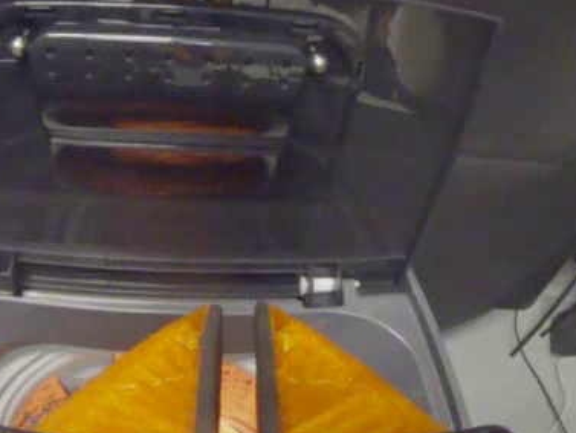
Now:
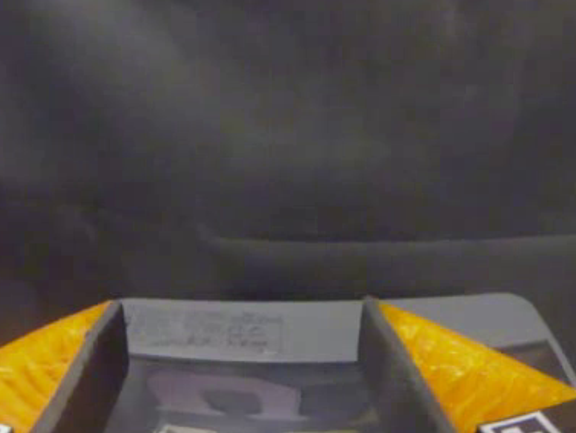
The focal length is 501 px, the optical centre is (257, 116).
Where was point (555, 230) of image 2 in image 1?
[412, 145]
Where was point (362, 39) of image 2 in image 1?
out of view
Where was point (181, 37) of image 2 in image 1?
out of view
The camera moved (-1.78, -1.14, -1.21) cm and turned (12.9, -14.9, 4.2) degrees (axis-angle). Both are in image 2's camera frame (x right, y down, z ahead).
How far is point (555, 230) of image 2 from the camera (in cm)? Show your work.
Match in image 1: (412, 145)
Lens distortion: too large to triangulate
Estimated depth ≈ 48.4 cm
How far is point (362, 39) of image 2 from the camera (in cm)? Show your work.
Match in image 1: out of view, so can't triangulate
Estimated depth ≈ 43.2 cm
